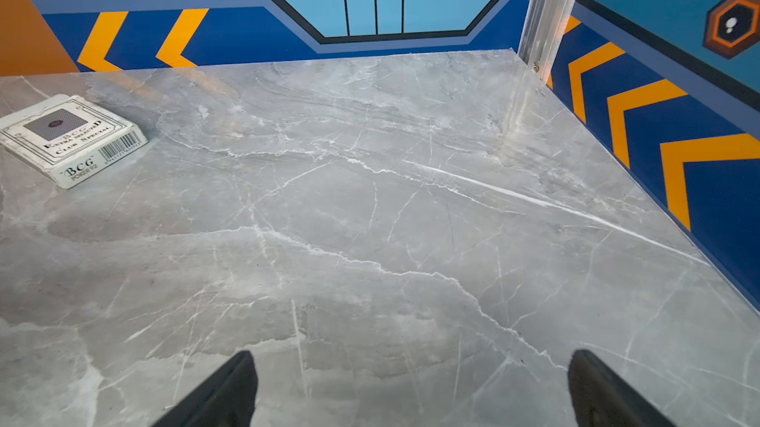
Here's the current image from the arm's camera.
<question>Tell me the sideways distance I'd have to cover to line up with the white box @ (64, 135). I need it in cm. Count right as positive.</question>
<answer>-28.9</answer>
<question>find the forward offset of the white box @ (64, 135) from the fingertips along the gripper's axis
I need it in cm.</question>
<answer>18.6</answer>
